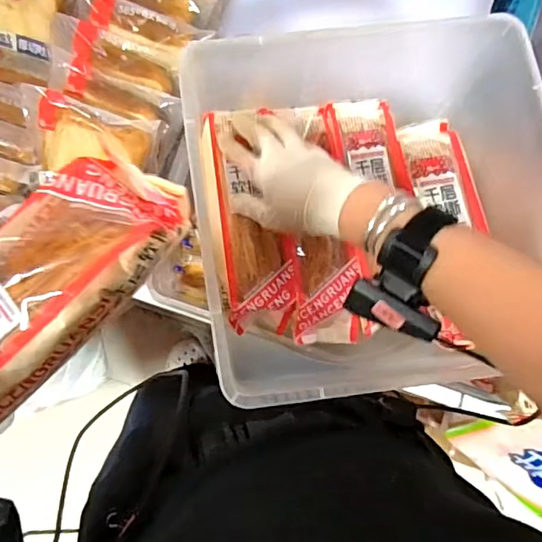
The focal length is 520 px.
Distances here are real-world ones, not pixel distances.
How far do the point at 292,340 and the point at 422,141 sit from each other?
0.243 meters

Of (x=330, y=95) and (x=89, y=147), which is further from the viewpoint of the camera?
(x=330, y=95)

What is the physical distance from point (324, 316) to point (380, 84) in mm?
269

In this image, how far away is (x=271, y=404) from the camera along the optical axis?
368 millimetres

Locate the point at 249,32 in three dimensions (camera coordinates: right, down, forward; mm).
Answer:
(-27, -274, 597)

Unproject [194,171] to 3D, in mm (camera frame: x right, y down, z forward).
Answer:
(-62, -77, 401)

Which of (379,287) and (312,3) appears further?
(312,3)

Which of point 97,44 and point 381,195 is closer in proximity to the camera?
point 381,195

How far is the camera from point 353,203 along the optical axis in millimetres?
389

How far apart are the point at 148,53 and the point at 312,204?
24.6cm

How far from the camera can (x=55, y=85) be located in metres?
0.500

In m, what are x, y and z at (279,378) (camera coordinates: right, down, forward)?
(0.006, 0.105, 0.506)

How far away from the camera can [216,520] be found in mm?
329

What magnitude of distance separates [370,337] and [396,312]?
131 millimetres

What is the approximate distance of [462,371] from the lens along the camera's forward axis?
49.3 centimetres

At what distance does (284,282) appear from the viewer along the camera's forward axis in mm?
485

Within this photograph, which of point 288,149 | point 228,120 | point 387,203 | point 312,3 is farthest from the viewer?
point 312,3

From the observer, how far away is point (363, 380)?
0.512 metres

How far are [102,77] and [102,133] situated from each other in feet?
0.204

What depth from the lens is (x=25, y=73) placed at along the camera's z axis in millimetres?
551

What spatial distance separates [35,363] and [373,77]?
1.540 feet

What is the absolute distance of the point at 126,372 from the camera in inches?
49.53

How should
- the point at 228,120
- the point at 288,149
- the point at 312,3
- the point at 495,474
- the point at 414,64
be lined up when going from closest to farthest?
the point at 288,149, the point at 228,120, the point at 414,64, the point at 312,3, the point at 495,474
